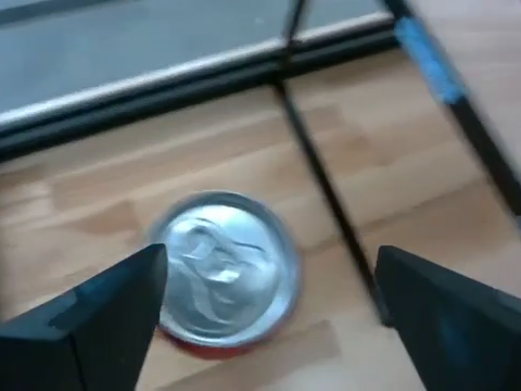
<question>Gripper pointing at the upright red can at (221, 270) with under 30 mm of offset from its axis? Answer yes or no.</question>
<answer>yes</answer>
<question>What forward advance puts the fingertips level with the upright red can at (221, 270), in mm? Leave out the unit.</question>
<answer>8</answer>
